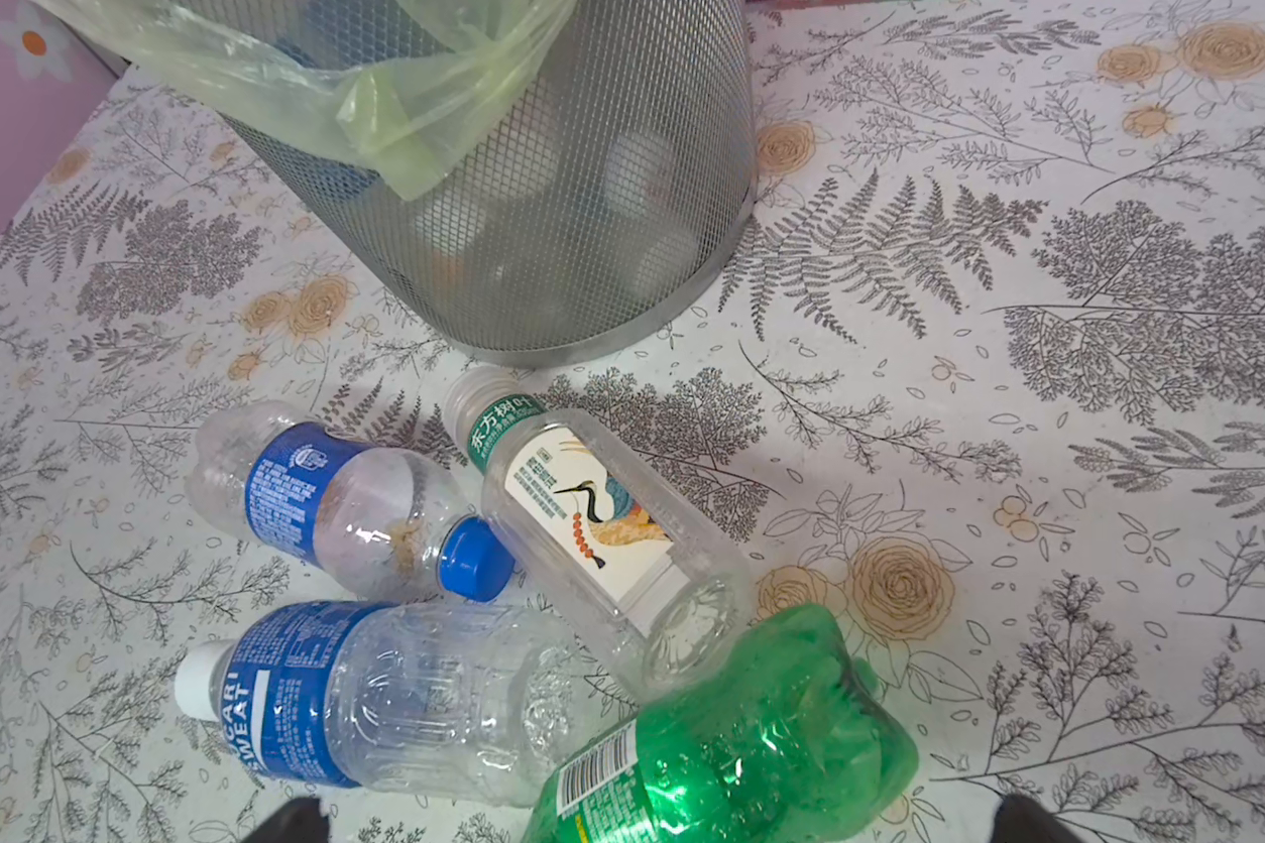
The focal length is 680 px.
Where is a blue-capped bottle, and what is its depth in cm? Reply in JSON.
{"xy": [357, 507], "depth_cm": 27.7}
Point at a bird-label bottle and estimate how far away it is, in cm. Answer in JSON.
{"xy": [633, 562], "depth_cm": 22.1}
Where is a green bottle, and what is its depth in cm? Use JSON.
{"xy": [761, 763], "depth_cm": 18.9}
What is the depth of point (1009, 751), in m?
0.230
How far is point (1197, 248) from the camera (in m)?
0.291
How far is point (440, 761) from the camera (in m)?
0.223
